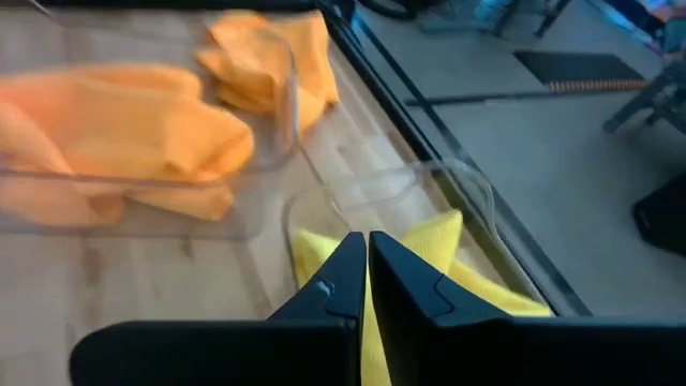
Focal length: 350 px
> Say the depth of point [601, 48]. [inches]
Along the camera's viewing axis, point [601, 48] is 122.9in out.
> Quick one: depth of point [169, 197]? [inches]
From the lens, point [169, 197] is about 11.4in away.
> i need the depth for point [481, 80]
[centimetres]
The camera is separated from point [481, 80] by 228.0cm.
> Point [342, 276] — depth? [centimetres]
Point [342, 276] is at a depth of 7.5cm.
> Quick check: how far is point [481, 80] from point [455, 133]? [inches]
The estimated distance from point [455, 133] to point [481, 80] is 26.0in.
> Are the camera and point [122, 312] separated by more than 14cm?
Yes
